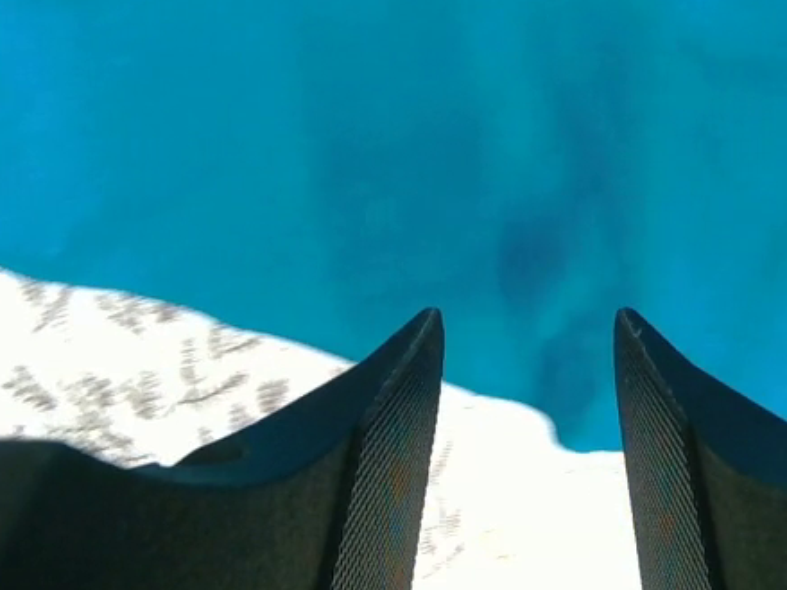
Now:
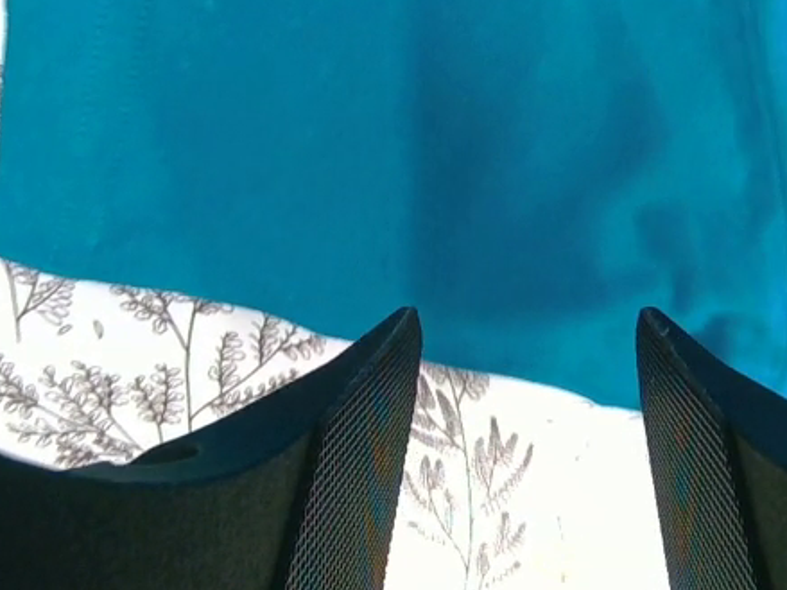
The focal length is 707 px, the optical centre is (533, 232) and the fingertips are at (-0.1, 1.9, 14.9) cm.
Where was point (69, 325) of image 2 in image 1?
[70, 336]
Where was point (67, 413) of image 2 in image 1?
[79, 412]
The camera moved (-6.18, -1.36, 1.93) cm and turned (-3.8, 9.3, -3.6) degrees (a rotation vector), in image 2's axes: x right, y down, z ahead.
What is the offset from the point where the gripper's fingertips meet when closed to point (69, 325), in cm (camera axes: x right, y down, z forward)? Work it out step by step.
In image 1: (70, 336)
Lens distortion: small
Corrected for the turn = (70, 336) rotated by (3.8, -9.3, 3.6) degrees = (-116, 262)
Disparity in x = -116 - 69 = -185 px
Pixels from centre = -116 - 533 = -649 px
Depth = (focal length * move right - pixels from centre * move ahead) / disparity = (707 * (-6.18) - (-649) * 1.93) / (-185) = (-4369.26 - (-1252.57)) / (-185) = -3116.69 / (-185) = 16.8 cm
Right of the camera = (x - centre x) * depth / focal length = (69 - 533) * 16.8 / 707 = -11.0 cm
Down from the camera = (y - centre y) * depth / focal length = (325 - 232) * 16.8 / 707 = 2.2 cm
Offset = (right, down, depth) - fingertips = (-11.0, 2.2, 16.8) - (-0.1, 1.9, 14.9) = (-10.9, 0.3, 1.9) cm
Is that point where the fingertips would close? no
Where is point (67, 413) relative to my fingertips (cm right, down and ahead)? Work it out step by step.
In image 1: (79, 412)
Lens distortion: small
Corrected for the turn = (79, 412) rotated by (3.8, -9.3, 3.6) degrees = (-106, 347)
Disparity in x = -106 - 67 = -173 px
Pixels from centre = -106 - 533 = -639 px
Depth = (focal length * move right - pixels from centre * move ahead) / disparity = (707 * (-6.18) - (-639) * 1.93) / (-173) = (-4369.26 - (-1233.27)) / (-173) = -3135.99 / (-173) = 18.1 cm
Right of the camera: about -12.1 cm
Down from the camera: about 4.7 cm
Offset = (right, down, depth) - fingertips = (-12.1, 4.7, 18.1) - (-0.1, 1.9, 14.9) = (-12.0, 2.8, 3.2) cm
Is that point where the fingertips would close? no
